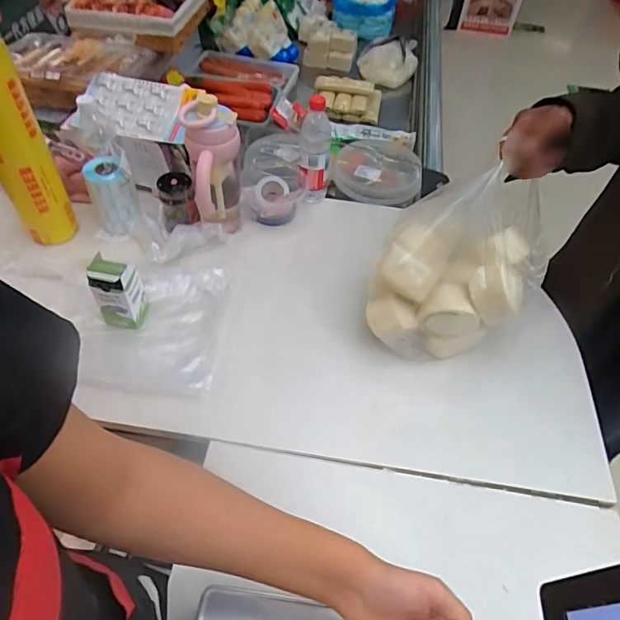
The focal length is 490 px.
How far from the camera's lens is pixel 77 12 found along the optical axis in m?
1.374

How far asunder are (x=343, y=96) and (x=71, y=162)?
1103 mm

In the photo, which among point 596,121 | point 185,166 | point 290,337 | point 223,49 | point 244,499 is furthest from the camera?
point 223,49

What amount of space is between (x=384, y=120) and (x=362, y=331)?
1.417 meters

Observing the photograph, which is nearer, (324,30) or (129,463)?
(129,463)

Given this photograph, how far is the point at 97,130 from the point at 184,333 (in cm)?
47.2

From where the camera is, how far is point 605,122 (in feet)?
2.391

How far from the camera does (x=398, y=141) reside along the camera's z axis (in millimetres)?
1600

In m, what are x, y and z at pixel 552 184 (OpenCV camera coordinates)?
(0.489, -0.253, 0.983)

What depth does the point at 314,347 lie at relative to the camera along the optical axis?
2.855ft

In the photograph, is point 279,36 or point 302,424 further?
point 279,36

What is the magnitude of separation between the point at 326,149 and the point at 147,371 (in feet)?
1.911

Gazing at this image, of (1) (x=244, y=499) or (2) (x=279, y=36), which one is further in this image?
(2) (x=279, y=36)

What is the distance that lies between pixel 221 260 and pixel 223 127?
0.872ft

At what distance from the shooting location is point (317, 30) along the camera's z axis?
2030 mm

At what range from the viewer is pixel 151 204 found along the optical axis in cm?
109.0

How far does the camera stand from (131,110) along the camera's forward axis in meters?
1.012

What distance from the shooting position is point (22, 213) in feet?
3.012

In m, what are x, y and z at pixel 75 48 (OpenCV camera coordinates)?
(-0.586, -0.654, 1.220)

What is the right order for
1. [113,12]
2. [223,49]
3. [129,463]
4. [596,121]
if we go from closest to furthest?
[129,463], [596,121], [113,12], [223,49]

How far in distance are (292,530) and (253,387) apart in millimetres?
396

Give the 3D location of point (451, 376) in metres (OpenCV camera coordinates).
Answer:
(0.244, 0.114, 0.842)

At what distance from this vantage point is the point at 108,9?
136.9 cm
